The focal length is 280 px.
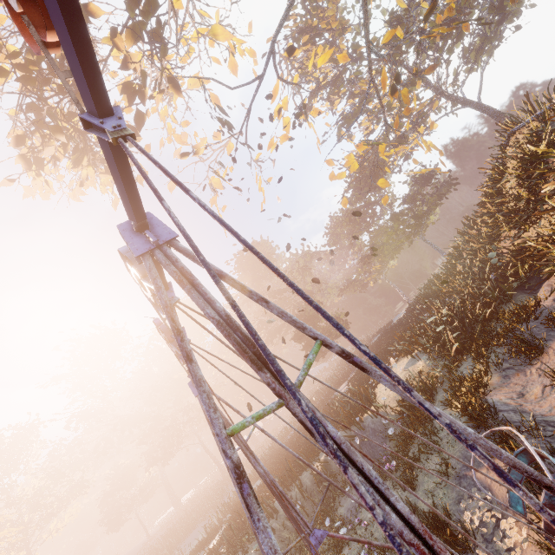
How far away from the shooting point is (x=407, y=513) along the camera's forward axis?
5.60 ft

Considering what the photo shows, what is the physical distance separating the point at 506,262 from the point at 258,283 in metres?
39.6

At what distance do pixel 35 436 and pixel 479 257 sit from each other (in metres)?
65.0

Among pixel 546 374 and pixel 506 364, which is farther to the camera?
pixel 506 364

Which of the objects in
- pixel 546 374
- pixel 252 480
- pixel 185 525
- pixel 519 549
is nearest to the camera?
pixel 519 549

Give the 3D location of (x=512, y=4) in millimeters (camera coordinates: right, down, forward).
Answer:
(11825, -13698, 13938)

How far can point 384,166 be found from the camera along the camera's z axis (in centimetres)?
3219

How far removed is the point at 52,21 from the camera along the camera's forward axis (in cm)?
135

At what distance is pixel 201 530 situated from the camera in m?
32.4

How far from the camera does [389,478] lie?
9391 millimetres

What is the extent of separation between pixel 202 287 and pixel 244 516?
1995 cm

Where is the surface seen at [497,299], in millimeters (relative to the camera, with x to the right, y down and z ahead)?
(9277, 933, 11711)

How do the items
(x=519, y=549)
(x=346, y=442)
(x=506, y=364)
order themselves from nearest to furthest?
(x=346, y=442)
(x=519, y=549)
(x=506, y=364)

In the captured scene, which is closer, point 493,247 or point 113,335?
point 493,247

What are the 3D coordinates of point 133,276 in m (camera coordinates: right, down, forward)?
(-2.29, -0.02, 4.42)

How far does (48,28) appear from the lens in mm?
1505

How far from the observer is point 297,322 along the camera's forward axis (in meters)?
2.32

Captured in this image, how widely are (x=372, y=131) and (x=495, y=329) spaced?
27.5 metres

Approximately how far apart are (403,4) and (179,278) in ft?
62.2

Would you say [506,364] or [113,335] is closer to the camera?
[506,364]

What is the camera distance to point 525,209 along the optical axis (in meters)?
11.6

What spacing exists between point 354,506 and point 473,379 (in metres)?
6.10

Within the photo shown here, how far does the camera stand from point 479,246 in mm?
14586
